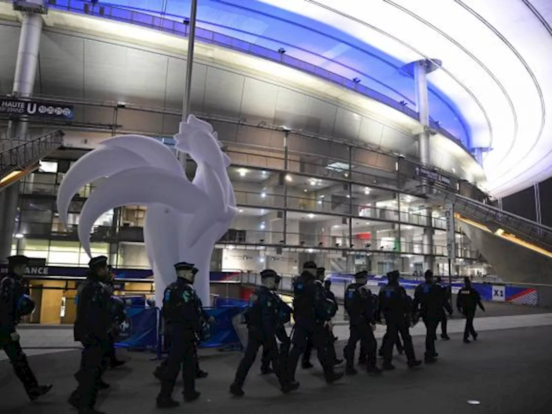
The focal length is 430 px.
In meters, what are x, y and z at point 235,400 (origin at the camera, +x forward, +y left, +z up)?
(6.03, 0.56, -2.70)

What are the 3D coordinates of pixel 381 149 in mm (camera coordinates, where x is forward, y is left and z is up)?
(37692, -9290, 5046)

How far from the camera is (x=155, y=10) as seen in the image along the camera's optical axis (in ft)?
100.0

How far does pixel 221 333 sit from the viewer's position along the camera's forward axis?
31.1ft

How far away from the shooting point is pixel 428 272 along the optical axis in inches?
372

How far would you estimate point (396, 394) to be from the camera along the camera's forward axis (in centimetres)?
638

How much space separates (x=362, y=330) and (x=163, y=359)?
3.98 metres

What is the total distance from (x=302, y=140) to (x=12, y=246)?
21002 mm

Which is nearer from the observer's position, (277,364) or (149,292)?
(277,364)

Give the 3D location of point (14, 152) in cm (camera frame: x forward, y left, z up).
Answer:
(2056, 1241, 259)

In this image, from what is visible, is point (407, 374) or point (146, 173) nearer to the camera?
point (407, 374)

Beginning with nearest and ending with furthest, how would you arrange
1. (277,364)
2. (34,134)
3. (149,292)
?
(277,364) → (149,292) → (34,134)

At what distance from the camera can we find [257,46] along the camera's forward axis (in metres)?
30.2

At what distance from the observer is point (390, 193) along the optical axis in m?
37.7

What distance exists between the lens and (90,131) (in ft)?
92.9

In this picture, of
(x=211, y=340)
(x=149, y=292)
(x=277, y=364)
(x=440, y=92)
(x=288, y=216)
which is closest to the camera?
(x=277, y=364)

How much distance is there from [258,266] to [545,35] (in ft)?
93.8

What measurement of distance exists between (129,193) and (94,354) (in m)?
5.07

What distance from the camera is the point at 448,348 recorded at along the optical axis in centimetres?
1030

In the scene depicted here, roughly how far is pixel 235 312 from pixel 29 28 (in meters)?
23.9

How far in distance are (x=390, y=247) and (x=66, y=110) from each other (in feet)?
90.9

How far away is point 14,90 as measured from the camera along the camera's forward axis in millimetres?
24662
